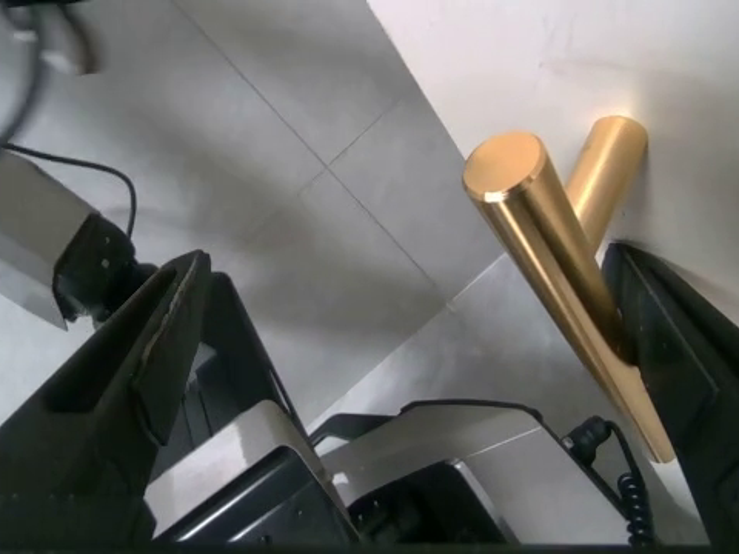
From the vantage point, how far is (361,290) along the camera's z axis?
79.0 centimetres

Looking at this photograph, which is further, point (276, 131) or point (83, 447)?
point (276, 131)

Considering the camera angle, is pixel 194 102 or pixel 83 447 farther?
pixel 194 102

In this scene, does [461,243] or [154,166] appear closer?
[154,166]

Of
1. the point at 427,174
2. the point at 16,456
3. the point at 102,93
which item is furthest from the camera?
the point at 427,174

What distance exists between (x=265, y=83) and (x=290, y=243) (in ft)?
0.73

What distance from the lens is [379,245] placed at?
0.74m

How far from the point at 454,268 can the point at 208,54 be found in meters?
0.48

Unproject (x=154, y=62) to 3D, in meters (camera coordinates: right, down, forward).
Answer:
(-0.212, -0.212, 0.494)

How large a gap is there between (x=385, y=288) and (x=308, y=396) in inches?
10.75

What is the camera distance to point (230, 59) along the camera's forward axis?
51.2 cm

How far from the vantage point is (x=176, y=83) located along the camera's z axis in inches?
20.16

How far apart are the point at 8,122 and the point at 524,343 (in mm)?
713

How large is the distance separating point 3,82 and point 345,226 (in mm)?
405

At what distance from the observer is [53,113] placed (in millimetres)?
500

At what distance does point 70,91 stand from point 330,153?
279 mm

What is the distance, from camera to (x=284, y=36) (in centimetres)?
51.3

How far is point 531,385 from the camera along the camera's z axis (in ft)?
2.44

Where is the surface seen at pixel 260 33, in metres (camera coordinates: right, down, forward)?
(-0.109, -0.247, 0.505)

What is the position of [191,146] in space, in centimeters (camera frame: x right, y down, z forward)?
(-19.9, -14.6, 56.2)

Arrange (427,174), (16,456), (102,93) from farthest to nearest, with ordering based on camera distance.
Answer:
(427,174) > (102,93) > (16,456)

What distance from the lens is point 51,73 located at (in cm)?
47.8

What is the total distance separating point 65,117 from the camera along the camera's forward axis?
1.659 ft
